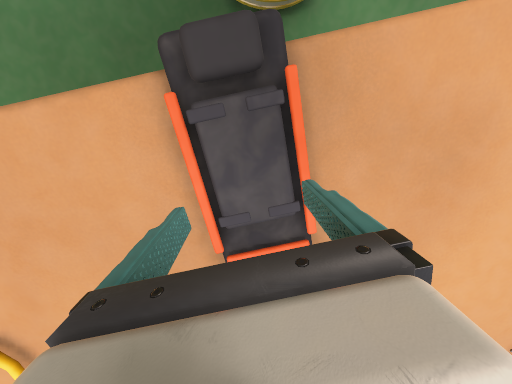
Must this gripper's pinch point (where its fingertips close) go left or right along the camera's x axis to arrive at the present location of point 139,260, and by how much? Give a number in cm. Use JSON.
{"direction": "left", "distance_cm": 5.5}

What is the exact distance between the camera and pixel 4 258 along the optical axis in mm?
326

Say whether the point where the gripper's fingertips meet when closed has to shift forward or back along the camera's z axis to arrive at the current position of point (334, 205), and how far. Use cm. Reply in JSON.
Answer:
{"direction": "back", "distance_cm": 6.4}

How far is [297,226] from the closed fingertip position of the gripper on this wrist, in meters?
0.144

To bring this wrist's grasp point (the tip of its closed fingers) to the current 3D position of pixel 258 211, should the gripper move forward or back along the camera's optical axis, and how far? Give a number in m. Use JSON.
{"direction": "forward", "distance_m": 0.085}

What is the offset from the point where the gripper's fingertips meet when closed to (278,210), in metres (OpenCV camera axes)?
(0.041, 0.013, 0.084)

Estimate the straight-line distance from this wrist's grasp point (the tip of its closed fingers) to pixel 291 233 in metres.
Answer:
0.146

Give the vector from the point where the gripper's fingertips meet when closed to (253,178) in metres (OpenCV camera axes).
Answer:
(0.007, -0.030, 0.070)

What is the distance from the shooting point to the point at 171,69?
0.227 meters

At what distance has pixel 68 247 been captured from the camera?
1.068 ft

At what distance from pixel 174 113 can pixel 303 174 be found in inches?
6.79

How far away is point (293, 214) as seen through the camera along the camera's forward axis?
27.6cm

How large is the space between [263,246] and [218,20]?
0.286 meters

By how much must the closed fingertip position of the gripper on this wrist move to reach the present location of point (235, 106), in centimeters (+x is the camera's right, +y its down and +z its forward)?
(-1.3, -11.1, 4.1)

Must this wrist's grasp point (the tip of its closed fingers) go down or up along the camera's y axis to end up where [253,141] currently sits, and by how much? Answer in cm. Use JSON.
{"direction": "up", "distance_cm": 7.4}

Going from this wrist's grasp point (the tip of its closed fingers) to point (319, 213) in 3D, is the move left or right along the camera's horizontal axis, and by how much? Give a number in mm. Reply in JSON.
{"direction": "right", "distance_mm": 56}

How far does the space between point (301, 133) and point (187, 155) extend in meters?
0.142

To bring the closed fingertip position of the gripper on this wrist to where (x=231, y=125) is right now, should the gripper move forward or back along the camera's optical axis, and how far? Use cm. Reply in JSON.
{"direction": "forward", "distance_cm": 4.8}

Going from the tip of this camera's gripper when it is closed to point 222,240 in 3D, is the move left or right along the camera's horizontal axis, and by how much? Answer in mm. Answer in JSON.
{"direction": "left", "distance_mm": 42}

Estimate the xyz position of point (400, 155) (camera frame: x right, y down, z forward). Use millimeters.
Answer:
(225, -57, 305)
